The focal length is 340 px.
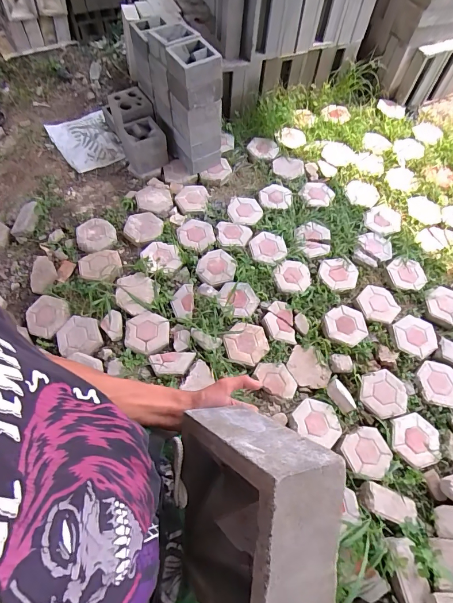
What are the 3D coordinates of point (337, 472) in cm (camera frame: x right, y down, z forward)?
(11.4, 17.5, 34.8)

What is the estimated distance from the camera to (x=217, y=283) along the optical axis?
1696mm

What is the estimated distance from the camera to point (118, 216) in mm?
1831

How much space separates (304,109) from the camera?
88.92 inches

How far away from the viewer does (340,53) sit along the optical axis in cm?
219.5

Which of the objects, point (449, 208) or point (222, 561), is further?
point (449, 208)

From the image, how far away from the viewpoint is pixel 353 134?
2.126m

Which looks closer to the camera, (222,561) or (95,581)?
(95,581)

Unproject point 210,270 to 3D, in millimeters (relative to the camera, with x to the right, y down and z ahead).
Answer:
(-83, -156, 1724)

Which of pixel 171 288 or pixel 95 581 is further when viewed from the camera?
pixel 171 288

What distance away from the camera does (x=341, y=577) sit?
1.093 meters

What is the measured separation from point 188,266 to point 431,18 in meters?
2.077

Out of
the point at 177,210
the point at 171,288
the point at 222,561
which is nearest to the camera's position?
the point at 222,561

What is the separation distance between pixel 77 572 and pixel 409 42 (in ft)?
9.429

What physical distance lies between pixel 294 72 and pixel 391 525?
2483 mm

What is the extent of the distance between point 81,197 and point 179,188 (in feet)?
1.776

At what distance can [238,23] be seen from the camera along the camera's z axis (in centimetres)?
206.4

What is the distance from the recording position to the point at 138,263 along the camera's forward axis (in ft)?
5.446

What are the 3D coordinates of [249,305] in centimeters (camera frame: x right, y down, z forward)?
(11.1, 2.1, 165.9)

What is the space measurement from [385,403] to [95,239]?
61.30 inches

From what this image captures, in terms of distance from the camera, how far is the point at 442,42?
6.914 feet

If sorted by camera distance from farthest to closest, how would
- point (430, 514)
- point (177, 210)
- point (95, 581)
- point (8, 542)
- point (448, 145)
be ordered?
1. point (448, 145)
2. point (177, 210)
3. point (430, 514)
4. point (95, 581)
5. point (8, 542)

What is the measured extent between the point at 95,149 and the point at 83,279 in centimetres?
92.0
